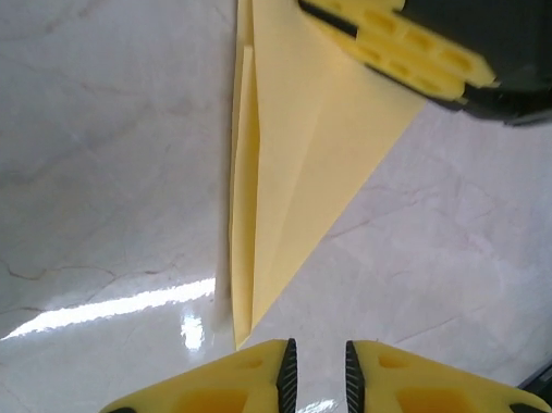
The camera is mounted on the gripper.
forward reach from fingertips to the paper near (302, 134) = 7.7 centimeters
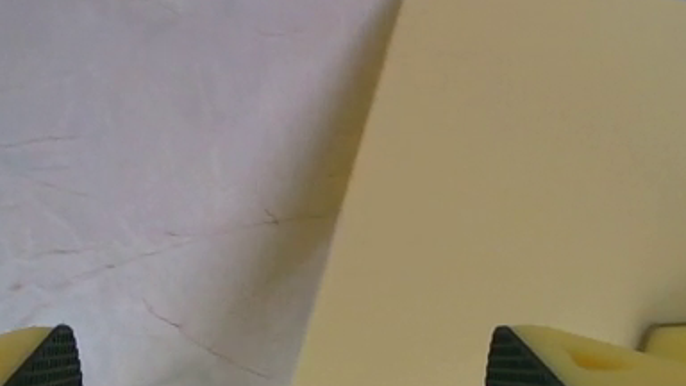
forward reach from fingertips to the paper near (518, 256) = 7.6 centimeters
